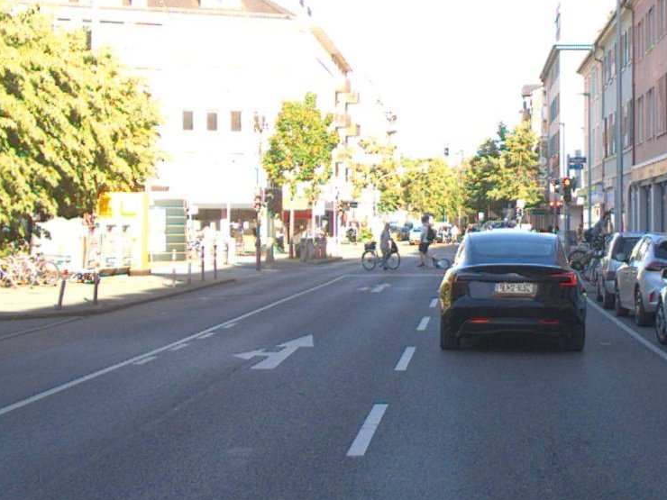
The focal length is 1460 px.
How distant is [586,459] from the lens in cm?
959

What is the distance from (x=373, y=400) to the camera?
43.2 feet

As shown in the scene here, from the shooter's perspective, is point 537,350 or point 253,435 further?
point 537,350

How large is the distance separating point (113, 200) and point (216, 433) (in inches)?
1398

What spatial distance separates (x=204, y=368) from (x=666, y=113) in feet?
131

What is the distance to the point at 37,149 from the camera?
38.2 meters

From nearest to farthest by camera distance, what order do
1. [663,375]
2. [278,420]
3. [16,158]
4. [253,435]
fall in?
[253,435]
[278,420]
[663,375]
[16,158]

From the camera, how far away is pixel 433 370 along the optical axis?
1588cm

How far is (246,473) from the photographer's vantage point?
9209 mm

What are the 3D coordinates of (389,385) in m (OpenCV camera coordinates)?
(0.56, 1.27, 14.39)

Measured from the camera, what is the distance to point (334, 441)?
10590 mm

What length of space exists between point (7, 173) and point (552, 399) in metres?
26.0

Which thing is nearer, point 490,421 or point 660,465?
point 660,465

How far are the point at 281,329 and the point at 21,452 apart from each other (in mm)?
12248

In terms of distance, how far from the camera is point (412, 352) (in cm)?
1787

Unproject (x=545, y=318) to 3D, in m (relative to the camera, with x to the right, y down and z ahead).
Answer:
(2.54, 0.79, 17.29)

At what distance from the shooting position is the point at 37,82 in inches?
1534

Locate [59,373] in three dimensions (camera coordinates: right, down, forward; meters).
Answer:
(-3.00, 1.29, 16.59)

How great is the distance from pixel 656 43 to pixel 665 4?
3.07m

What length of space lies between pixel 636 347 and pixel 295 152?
5272 centimetres

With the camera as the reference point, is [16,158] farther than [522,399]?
Yes

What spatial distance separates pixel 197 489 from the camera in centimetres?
866

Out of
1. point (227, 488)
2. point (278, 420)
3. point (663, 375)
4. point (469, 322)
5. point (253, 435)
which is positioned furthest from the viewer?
point (469, 322)
